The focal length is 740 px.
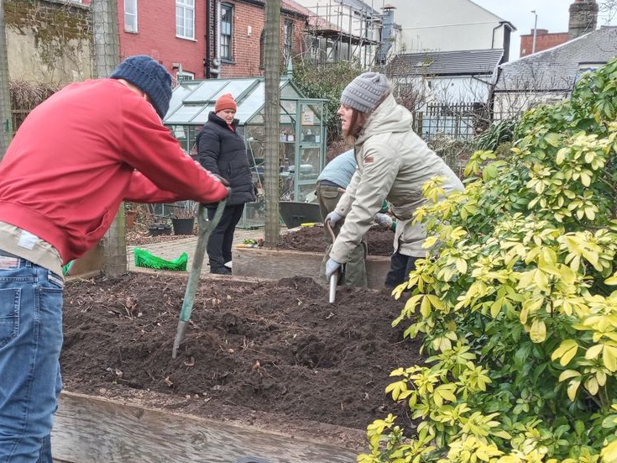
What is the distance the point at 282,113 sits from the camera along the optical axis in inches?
548

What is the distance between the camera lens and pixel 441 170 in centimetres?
482

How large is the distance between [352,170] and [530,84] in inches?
816

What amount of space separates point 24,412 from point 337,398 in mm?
1273

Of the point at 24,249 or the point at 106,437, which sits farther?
the point at 106,437

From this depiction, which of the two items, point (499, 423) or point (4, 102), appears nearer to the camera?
point (499, 423)

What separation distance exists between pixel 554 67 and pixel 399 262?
1107 inches

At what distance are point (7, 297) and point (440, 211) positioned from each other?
1597 millimetres

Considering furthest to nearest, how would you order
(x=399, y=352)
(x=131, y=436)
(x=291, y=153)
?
(x=291, y=153) > (x=399, y=352) > (x=131, y=436)

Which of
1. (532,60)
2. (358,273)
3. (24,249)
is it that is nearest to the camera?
(24,249)

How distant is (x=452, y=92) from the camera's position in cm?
2852

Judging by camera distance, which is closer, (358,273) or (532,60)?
(358,273)

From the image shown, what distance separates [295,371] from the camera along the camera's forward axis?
3385 millimetres

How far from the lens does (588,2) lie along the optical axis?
34.2 m

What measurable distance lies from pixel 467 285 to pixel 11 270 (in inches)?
60.0

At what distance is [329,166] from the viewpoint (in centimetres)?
711

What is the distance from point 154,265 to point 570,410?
21.1 ft

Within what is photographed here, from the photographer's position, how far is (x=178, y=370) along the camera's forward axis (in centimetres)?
340

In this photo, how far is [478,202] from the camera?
2.87 m

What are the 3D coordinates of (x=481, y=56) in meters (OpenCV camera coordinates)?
(8.54, -8.68, 38.70)

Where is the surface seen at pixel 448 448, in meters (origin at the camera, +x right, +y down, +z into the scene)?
(0.42, 0.65, 2.26)

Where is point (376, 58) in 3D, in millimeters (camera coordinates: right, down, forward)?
(2273, -5888, 26083)

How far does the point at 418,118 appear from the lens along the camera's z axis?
17138mm
